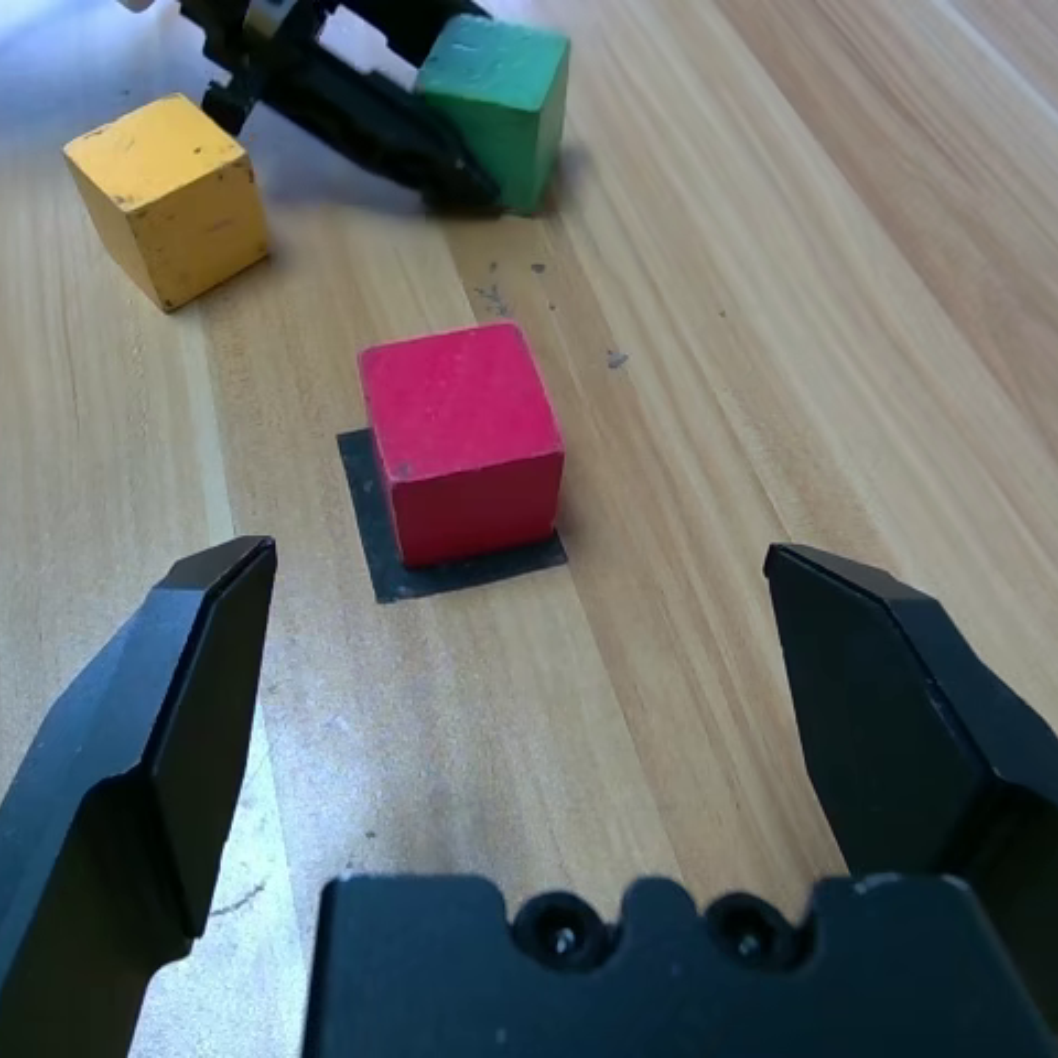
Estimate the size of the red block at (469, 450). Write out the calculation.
Real span ≈ 5.3 cm
Opposite edges: (444, 333), (491, 549)
Apparent span = √((491 - 444)² + (549 - 333)²) = 221 px
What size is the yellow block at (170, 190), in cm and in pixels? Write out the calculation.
Real span ≈ 5.2 cm
Opposite edges: (132, 113), (217, 282)
Apparent span = √((217 - 132)² + (282 - 113)²) = 189 px
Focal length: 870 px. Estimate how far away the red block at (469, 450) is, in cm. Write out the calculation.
Distance = focal length × real span / apparent span = 870 × 5.3 / 221 = 20.9 cm
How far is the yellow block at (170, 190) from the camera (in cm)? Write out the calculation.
Distance = focal length × real span / apparent span = 870 × 5.2 / 189 = 23.9 cm
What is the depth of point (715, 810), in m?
0.187
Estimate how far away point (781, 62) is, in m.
0.321
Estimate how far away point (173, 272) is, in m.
0.253
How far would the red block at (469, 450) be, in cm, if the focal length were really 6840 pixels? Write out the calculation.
Distance = focal length × real span / apparent span = 6840 × 5.3 / 221 = 164.0 cm
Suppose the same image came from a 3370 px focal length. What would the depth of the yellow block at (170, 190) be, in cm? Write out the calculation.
Distance = focal length × real span / apparent span = 3370 × 5.2 / 189 = 92.7 cm
